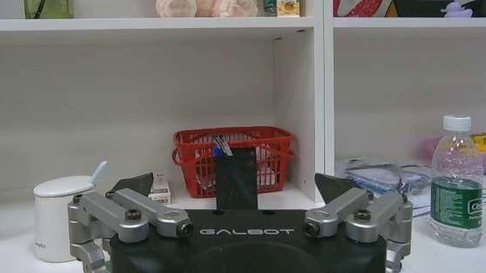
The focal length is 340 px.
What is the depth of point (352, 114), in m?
0.906
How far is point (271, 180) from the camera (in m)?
0.706
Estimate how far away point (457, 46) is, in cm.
93.6
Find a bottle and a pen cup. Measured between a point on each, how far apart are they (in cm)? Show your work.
Bottle: at (455, 186), depth ≈ 45.9 cm
Pen cup: at (236, 178), depth ≈ 57.3 cm
Difference in the image plane ≈ 29.0 cm
Depth difference = 57.3 − 45.9 = 11.4 cm
Straight-line distance = √(difference in the image plane² + depth difference²) = √(29.0² + 11.4²) = 31.2 cm
